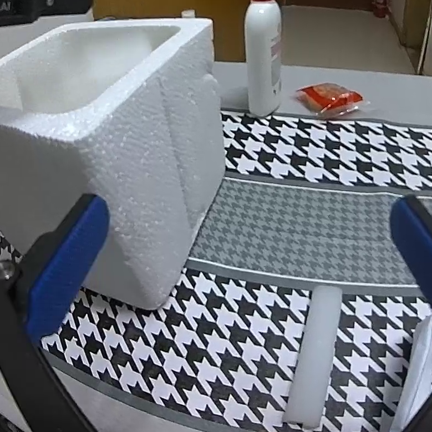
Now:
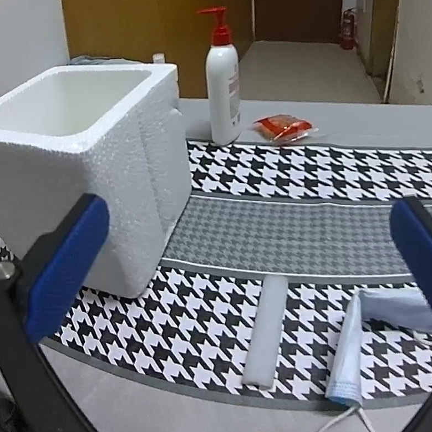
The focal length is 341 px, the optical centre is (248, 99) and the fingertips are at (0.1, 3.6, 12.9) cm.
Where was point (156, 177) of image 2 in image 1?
[184, 162]
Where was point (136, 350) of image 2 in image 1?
[154, 376]
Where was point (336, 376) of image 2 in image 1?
[404, 416]
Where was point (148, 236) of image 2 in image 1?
[171, 235]
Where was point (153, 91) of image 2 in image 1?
[182, 52]
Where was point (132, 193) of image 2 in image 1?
[151, 186]
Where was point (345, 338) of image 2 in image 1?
[417, 369]
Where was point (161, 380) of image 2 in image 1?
[183, 414]
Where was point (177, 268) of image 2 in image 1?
[206, 271]
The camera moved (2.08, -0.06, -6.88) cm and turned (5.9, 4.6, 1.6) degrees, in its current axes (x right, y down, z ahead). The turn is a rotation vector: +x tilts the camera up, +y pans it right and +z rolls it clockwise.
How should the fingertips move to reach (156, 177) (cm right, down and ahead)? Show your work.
Same point in image 1: (184, 162)
Lens distortion: too large to triangulate
Depth ≈ 29.5 cm
Right of the camera ≈ -8.3 cm
Down from the camera ≈ 7.1 cm
Offset = (right, down, depth) − fingertips = (-8.3, 7.1, 29.5) − (0.1, 3.6, 12.9) = (-8.4, 3.5, 16.6) cm
Would closing now pinch that exact spot? no
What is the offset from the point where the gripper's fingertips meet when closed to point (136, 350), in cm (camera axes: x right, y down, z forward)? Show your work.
Same point in image 1: (154, 376)
Lens distortion: too large to triangulate
Depth ≈ 20.9 cm
Right of the camera ≈ -9.1 cm
Down from the camera ≈ 20.4 cm
Offset = (right, down, depth) − fingertips = (-9.1, 20.4, 20.9) − (0.1, 3.6, 12.9) = (-9.2, 16.8, 8.0) cm
Would closing now pinch that exact spot? no
